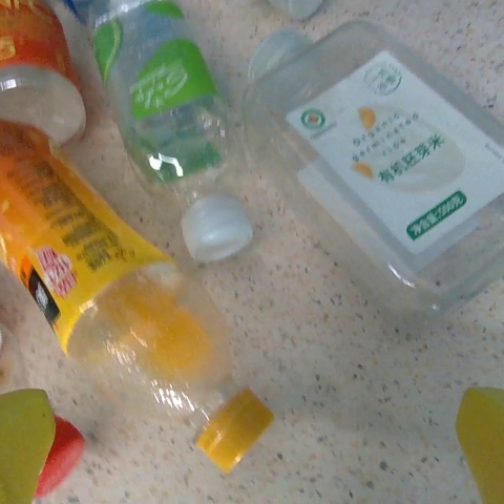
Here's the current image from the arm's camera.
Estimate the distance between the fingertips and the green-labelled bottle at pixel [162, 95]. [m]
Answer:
0.158
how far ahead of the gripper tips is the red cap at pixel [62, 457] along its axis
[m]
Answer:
0.047
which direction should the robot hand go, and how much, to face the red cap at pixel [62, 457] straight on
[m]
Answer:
left 0.079 and down 0.079
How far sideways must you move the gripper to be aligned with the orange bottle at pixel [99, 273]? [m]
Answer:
left 0.062
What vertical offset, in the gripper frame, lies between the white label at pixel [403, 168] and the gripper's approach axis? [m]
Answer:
up 0.029
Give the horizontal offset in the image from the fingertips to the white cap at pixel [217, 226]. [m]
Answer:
left 0.015
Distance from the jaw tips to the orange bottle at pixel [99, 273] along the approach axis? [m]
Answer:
0.078
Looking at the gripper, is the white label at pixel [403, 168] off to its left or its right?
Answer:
right
